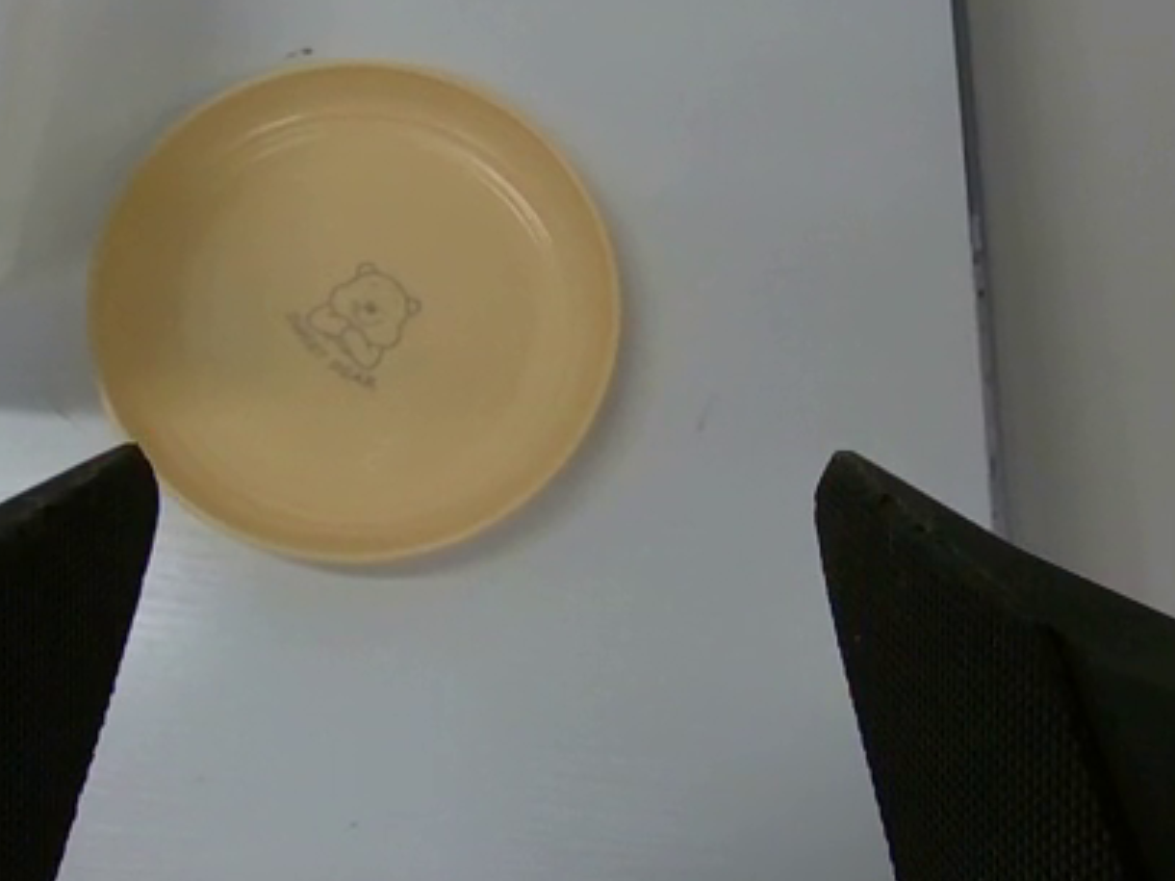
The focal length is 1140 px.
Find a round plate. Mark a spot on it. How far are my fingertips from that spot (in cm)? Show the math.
Where the fingertips would meet: at (483, 473), depth: about 14.9 cm
Round plate: at (359, 270), depth: about 45.1 cm
Forward = object depth - fingertip depth = 45.1 - 14.9 = 30.2 cm
Right of the fingertips: about -6.1 cm
Down from the fingertips: about -4.2 cm
Distance = sqrt(forward^2 + right^2 + down^2) = sqrt(30.2^2 + (-6.1)^2 + (-4.2)^2) = 31.1 cm
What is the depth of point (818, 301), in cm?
47.2
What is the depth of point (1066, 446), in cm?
44.3
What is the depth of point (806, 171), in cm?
49.0
